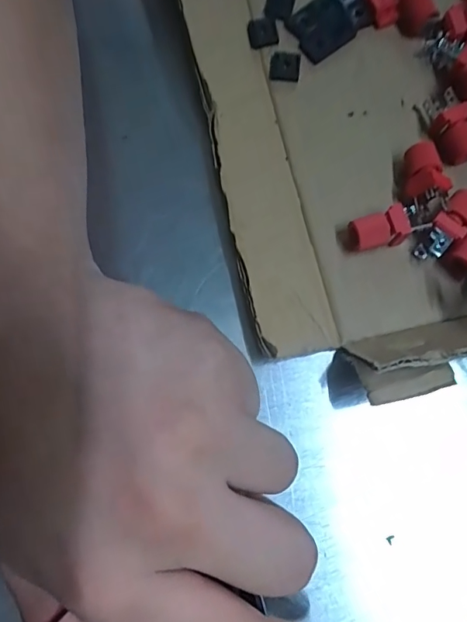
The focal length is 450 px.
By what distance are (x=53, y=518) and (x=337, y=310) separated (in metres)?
0.133

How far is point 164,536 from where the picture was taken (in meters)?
0.106

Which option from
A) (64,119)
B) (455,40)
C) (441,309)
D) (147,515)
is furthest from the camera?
(455,40)

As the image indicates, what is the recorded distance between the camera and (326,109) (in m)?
0.215

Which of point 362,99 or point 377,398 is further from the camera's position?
point 362,99

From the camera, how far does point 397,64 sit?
0.220 m

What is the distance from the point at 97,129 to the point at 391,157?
0.313m

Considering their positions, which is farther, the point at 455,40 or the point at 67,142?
the point at 455,40

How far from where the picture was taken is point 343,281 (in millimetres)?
197

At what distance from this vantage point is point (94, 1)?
10.00 inches

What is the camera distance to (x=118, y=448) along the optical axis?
0.111m

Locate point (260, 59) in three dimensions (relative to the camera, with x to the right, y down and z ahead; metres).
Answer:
(0.013, -0.124, 0.220)

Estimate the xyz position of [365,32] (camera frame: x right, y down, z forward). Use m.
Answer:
(0.066, -0.138, 0.223)

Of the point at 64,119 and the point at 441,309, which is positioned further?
the point at 441,309

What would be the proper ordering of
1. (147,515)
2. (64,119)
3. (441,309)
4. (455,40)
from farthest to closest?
(455,40) > (441,309) > (64,119) > (147,515)

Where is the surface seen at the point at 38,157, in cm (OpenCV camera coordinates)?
(-8.6, -6.7, 19.7)

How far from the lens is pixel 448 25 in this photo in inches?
8.33

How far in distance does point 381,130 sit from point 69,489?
0.200m

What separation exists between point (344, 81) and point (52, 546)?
22.3 centimetres

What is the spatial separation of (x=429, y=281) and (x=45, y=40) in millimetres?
166

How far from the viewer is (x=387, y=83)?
219mm

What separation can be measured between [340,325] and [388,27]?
155mm

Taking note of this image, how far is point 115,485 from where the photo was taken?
10.8cm
